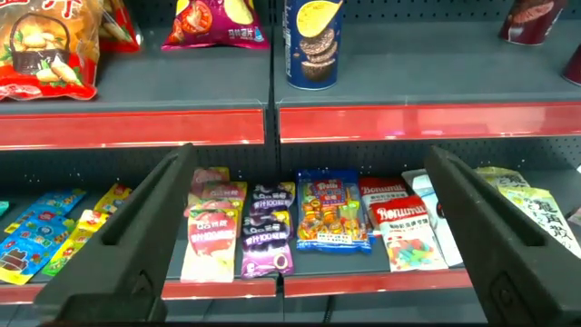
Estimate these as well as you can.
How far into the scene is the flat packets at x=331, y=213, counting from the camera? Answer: 27.1 inches
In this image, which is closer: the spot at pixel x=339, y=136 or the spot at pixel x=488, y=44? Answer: the spot at pixel x=339, y=136
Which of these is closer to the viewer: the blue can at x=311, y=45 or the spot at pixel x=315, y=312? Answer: the blue can at x=311, y=45
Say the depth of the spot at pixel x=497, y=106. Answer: 13.3 inches
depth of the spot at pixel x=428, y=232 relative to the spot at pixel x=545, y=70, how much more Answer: 10.6 inches
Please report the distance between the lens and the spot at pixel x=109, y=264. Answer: 2.7 inches
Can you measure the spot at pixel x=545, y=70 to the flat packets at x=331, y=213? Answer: 17.8 inches
